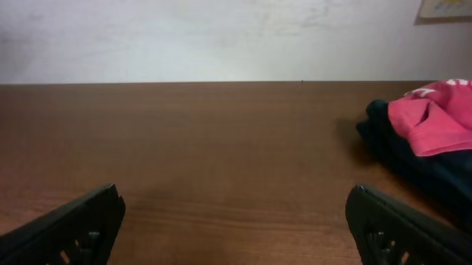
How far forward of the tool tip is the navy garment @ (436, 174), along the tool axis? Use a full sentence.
The along-axis distance from the fingertips to the navy garment @ (436, 174) works out to 155 mm.
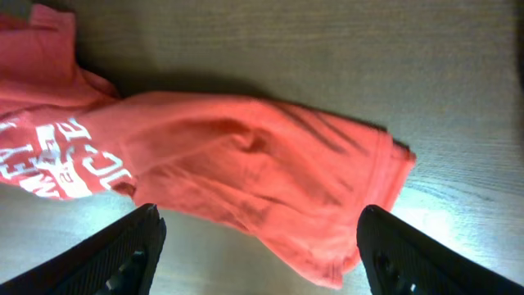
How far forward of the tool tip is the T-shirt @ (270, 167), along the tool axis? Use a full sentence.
The along-axis distance from the fingertips to the T-shirt @ (270, 167) works out to 206 mm.
